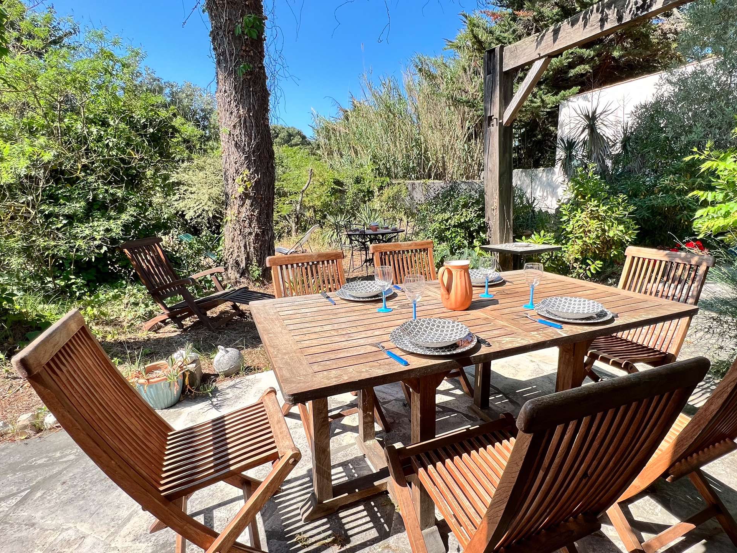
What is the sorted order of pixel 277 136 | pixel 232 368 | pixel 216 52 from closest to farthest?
pixel 232 368 < pixel 216 52 < pixel 277 136

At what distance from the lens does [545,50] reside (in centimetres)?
389

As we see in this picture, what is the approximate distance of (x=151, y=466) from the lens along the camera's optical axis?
139 centimetres

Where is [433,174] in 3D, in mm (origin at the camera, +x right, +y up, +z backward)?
(1599, 2475, -9390)

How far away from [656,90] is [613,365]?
306 inches

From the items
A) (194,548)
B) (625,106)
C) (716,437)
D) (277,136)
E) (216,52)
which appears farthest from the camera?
(277,136)

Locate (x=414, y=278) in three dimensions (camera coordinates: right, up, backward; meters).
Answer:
(0.24, -0.01, -1.95)

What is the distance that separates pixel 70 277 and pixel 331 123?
763 cm

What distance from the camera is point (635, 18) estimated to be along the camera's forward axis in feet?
10.4

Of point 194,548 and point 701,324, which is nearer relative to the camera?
point 194,548

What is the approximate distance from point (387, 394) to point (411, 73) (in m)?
9.53

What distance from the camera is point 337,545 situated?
1.58m

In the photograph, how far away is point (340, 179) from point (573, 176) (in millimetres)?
4664

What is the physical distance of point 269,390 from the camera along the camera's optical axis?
182 centimetres

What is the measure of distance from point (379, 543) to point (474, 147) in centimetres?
887

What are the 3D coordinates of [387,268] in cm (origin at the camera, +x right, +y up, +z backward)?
(10, 4, -202)

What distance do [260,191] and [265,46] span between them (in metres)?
1.80

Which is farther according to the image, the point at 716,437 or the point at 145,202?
the point at 145,202

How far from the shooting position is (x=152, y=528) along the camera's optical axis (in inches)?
62.7

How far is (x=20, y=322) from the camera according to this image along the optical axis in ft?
11.6

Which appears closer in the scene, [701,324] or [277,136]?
[701,324]

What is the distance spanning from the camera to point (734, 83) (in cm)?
604

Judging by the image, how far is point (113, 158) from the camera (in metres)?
5.42
